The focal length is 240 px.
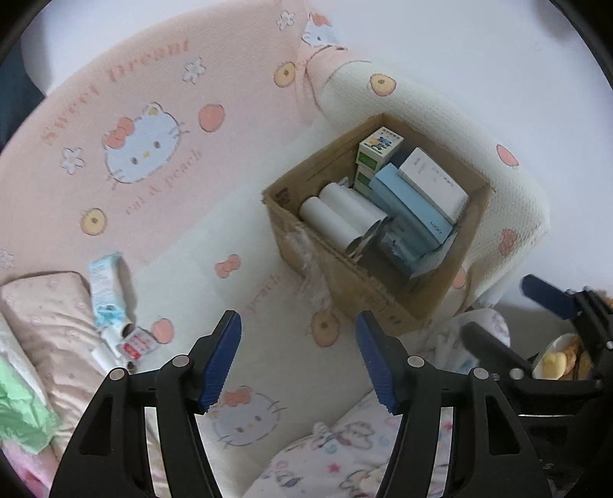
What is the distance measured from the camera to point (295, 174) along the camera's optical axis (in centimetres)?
30.7

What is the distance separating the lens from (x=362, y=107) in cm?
43.4

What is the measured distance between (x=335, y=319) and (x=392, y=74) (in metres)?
0.51

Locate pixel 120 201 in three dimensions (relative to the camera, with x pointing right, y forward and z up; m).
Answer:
(-0.402, 0.392, 0.121)

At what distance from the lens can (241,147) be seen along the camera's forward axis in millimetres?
521

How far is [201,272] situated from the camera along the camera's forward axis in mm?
455

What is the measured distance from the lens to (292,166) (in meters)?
0.56

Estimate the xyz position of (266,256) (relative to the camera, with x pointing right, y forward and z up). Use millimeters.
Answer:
(-74, 469, 1)

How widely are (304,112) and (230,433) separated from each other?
0.75 m

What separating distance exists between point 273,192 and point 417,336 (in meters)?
0.36

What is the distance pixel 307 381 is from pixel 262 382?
0.08 m

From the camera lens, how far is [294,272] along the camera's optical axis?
45.2 cm

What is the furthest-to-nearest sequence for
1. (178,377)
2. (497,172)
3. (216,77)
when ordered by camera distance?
(216,77) → (497,172) → (178,377)

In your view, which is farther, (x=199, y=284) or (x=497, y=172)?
(x=199, y=284)

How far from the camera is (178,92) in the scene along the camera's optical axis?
351mm

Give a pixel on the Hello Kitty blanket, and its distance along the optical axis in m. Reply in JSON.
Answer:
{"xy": [153, 96], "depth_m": 0.319}

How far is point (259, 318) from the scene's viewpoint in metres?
0.42

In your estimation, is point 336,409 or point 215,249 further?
point 215,249
